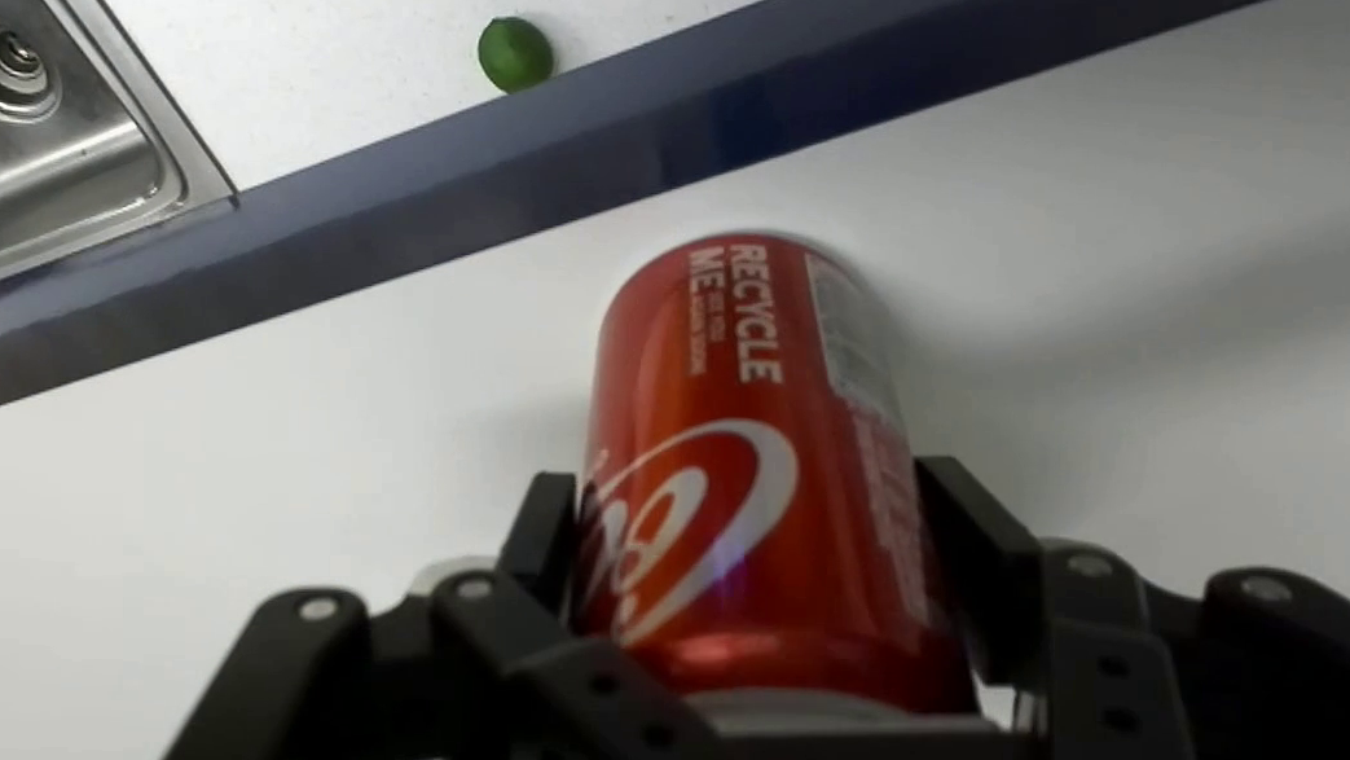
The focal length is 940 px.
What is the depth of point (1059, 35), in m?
0.164
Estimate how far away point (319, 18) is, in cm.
80.4
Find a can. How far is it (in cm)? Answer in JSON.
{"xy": [719, 383], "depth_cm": 14.9}
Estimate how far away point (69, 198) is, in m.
1.002
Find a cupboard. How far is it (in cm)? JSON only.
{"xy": [299, 456], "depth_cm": 22.6}
